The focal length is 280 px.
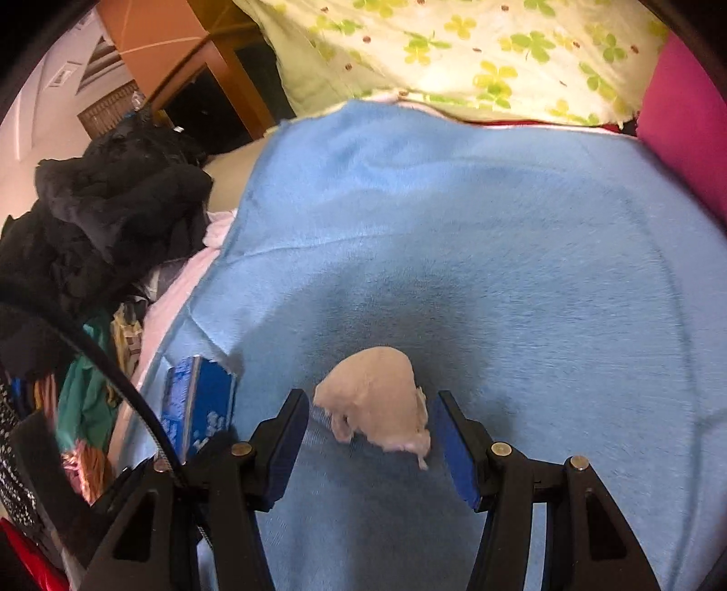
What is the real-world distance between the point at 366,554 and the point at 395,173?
1.200ft

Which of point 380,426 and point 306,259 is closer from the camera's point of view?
point 380,426

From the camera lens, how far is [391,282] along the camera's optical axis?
0.211 metres

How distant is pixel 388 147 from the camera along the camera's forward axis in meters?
0.325

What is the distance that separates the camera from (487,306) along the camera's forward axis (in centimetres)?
16.9

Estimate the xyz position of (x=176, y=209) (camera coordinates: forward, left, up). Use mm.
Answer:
(392, 349, 203)

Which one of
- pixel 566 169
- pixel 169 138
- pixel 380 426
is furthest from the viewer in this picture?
pixel 169 138

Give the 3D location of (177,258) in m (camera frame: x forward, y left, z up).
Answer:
(0.427, 0.358, 0.116)

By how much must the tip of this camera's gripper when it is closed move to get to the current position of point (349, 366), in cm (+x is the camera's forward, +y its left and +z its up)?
(1.1, 1.1, 1.3)

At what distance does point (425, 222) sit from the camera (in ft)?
0.790

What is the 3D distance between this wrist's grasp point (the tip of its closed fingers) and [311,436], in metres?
0.062

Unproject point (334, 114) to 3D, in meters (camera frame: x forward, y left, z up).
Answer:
(0.344, 0.052, 0.318)

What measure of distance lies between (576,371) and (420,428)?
0.095 m

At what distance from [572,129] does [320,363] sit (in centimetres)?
52.5

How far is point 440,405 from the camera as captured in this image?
0.355ft

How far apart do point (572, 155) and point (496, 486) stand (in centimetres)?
37.4

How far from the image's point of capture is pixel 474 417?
13.6 cm

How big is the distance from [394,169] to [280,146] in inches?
8.41

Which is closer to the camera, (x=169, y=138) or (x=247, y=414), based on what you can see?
(x=247, y=414)

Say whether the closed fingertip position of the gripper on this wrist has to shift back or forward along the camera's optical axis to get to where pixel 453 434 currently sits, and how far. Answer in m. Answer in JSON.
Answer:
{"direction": "back", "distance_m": 0.039}

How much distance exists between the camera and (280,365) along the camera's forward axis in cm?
20.4

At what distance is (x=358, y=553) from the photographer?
0.112 metres

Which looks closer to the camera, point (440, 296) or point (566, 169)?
point (440, 296)

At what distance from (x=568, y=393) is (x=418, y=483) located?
94mm

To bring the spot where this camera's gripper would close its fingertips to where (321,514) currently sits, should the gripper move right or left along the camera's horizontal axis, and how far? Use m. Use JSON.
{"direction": "left", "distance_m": 0.028}

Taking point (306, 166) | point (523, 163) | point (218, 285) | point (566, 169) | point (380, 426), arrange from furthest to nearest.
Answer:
point (306, 166)
point (218, 285)
point (523, 163)
point (566, 169)
point (380, 426)

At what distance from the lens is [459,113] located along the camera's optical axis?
0.370 metres
